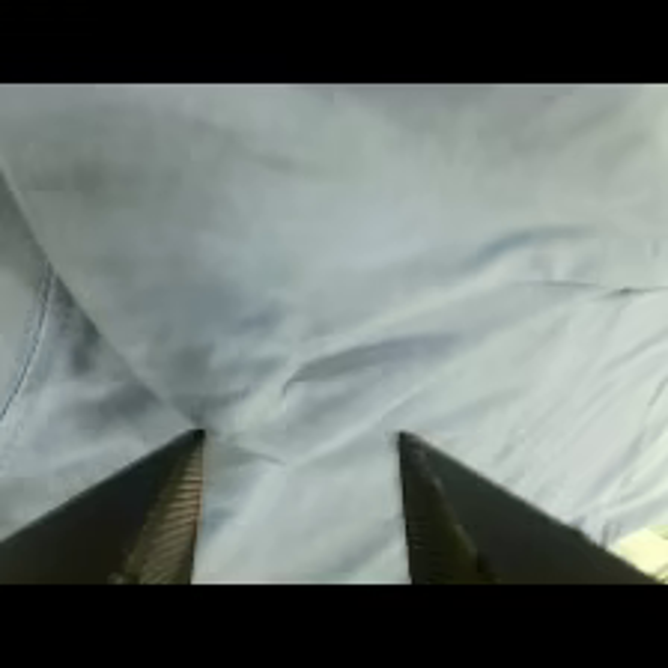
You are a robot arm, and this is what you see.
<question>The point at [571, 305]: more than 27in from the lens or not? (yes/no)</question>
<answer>No.</answer>
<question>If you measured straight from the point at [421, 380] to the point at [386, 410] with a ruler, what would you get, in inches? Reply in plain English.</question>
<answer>Estimated: 0.7in.</answer>
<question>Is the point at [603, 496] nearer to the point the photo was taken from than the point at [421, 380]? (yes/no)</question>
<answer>No.</answer>
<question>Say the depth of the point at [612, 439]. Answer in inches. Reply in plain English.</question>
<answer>I'd say 15.3in.</answer>
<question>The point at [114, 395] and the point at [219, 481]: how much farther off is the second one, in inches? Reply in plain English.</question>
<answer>About 1.7in.</answer>
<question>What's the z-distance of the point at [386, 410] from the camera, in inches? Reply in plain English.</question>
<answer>Roughly 10.3in from the viewpoint.</answer>
